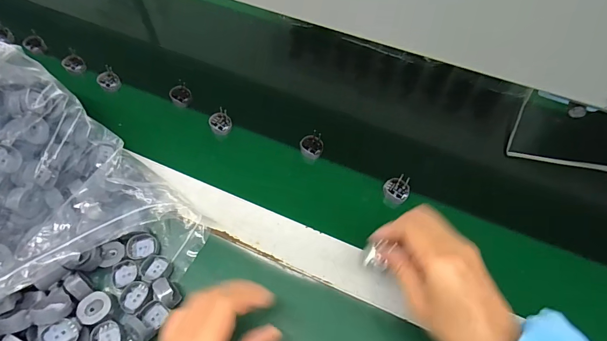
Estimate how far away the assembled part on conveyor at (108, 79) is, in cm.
49.8
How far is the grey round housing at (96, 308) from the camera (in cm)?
32.3
